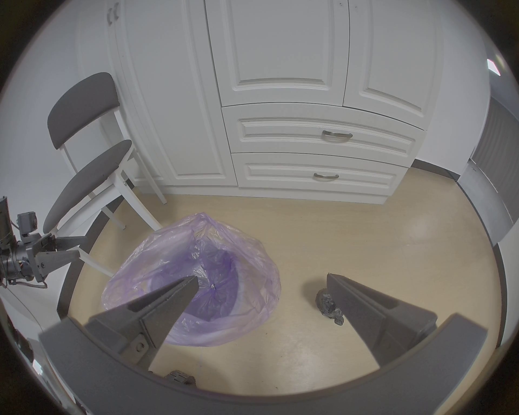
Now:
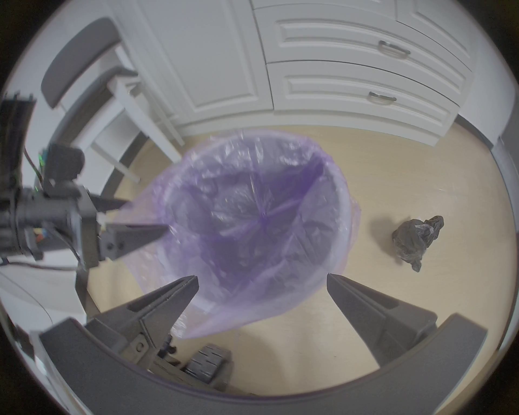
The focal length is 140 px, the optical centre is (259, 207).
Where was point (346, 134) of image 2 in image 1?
[296, 206]
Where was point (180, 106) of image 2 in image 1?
[164, 172]
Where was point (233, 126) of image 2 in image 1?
[206, 194]
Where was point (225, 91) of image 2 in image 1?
[200, 169]
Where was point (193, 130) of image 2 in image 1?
[174, 190]
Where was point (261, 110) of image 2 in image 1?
[228, 185]
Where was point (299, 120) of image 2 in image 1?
[259, 194]
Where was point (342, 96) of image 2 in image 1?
[291, 178]
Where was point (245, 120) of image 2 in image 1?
[216, 191]
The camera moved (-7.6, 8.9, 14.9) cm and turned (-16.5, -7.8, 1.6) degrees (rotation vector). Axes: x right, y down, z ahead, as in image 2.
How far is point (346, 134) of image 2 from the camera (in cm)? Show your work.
Same point in image 1: (296, 206)
Lens distortion: too large to triangulate
Depth: about 46.3 cm
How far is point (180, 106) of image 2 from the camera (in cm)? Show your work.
Same point in image 1: (164, 172)
Lens distortion: too large to triangulate
Depth: about 49.3 cm
